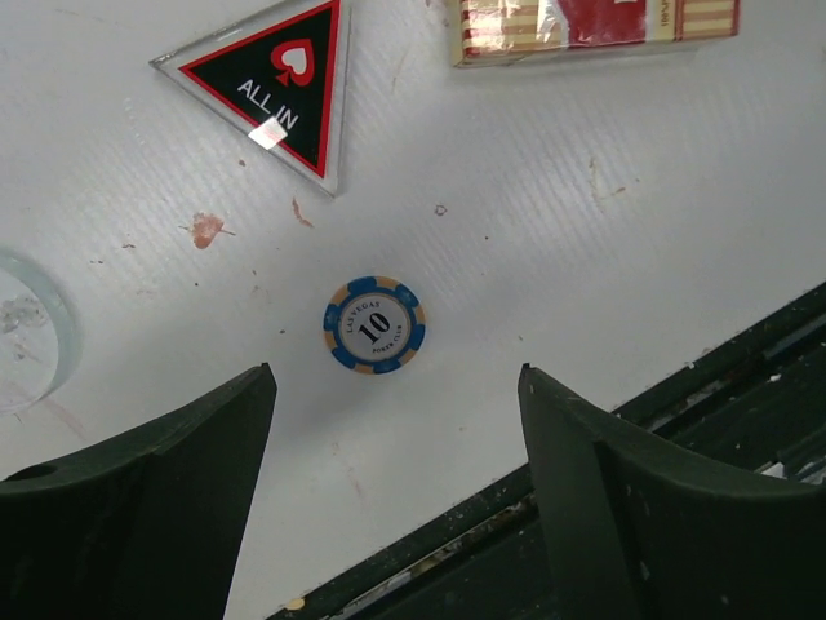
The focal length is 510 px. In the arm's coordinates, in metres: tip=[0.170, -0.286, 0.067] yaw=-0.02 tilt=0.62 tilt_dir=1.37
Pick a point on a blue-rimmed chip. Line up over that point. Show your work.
Blue-rimmed chip: at (374, 317)
Spot straight below the gripper: (383, 329)
Error right in the image ≈ -0.004 m
Error up in the image ≈ 0.005 m
Image right, in the arm's axes = (cos(yaw), sin(yaw)) = (cos(-0.02), sin(-0.02)) = (1.000, -0.020)
Image up, in the arm's axes = (-sin(yaw), cos(yaw)) = (0.020, 1.000)
Move = error right * image right + error up * image up = -0.004 * (1.000, -0.020) + 0.005 * (0.020, 1.000) = (-0.004, 0.005) m
Target = tip + move = (0.170, -0.286) + (-0.004, 0.005) = (0.166, -0.281) m
Distance to move = sqrt((-0.004)^2 + 0.005^2) = 0.006 m
Already lined up (within 0.02 m)? 0.006 < 0.02, so yes
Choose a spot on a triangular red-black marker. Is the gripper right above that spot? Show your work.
Triangular red-black marker: at (276, 74)
Spot straight below the gripper: (383, 329)
Error right in the image ≈ -0.034 m
Error up in the image ≈ 0.090 m
Image right, in the arm's axes = (cos(yaw), sin(yaw)) = (cos(-0.02), sin(-0.02)) = (1.000, -0.020)
Image up, in the arm's axes = (-sin(yaw), cos(yaw)) = (0.020, 1.000)
Move = error right * image right + error up * image up = -0.034 * (1.000, -0.020) + 0.090 * (0.020, 1.000) = (-0.032, 0.091) m
Target = tip + move = (0.170, -0.286) + (-0.032, 0.091) = (0.138, -0.195) m
Distance to move = sqrt((-0.032)^2 + 0.091^2) = 0.096 m
Lined up (within 0.02 m)? 0.096 >= 0.02, so no
